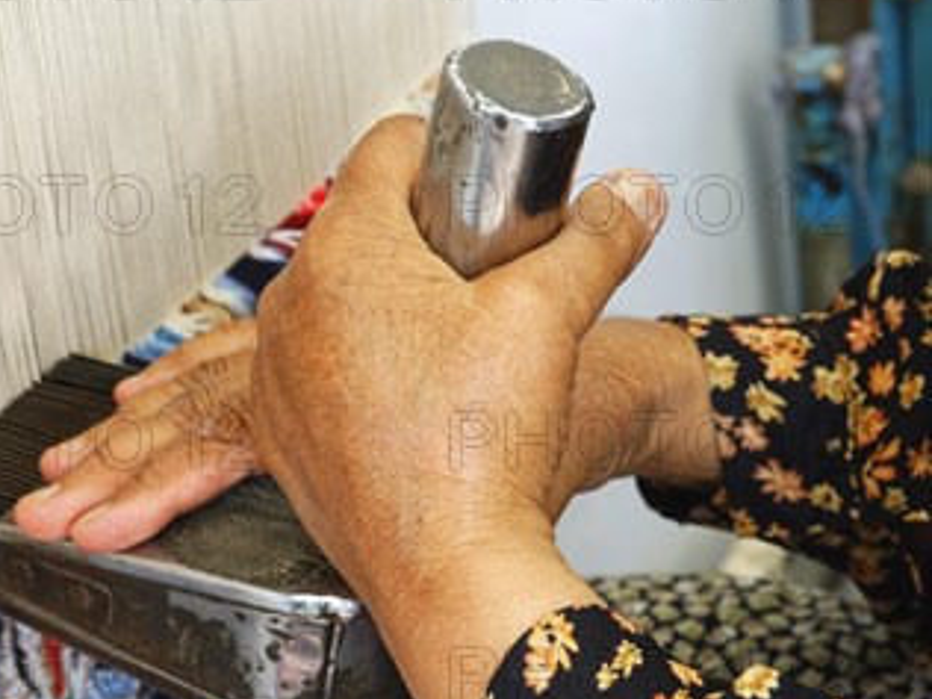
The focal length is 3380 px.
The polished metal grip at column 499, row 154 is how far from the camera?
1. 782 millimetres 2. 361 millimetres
1. 782 millimetres
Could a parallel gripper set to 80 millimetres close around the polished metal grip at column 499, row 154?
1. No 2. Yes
2. Yes
